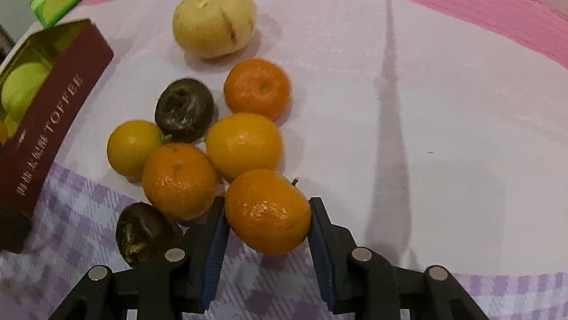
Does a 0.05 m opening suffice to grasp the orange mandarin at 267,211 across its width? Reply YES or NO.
YES
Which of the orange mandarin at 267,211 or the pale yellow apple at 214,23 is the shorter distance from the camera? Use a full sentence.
For the orange mandarin at 267,211 versus the pale yellow apple at 214,23, closer to the camera is the orange mandarin.
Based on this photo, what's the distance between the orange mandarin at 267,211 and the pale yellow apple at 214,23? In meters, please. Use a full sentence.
Measured point to point, the orange mandarin at 267,211 and the pale yellow apple at 214,23 are 0.135 m apart.
